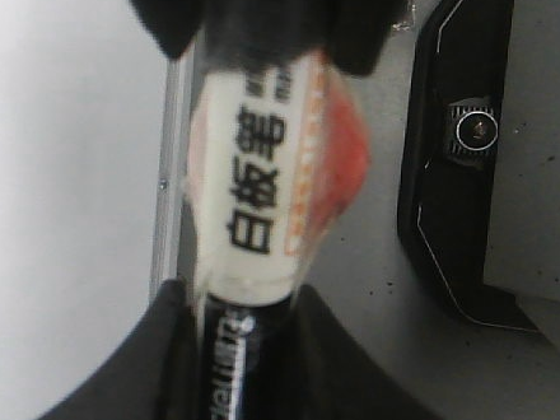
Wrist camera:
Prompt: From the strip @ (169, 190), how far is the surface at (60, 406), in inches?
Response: Roughly 10.2 inches

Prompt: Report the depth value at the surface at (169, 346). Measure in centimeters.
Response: Roughly 9.3 centimeters

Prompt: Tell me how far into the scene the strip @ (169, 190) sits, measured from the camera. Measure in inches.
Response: Roughly 13.0 inches

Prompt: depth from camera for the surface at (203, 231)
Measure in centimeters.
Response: Roughly 9.5 centimeters

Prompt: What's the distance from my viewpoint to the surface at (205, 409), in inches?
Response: Roughly 4.1 inches

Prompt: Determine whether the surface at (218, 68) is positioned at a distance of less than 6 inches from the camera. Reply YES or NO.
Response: YES

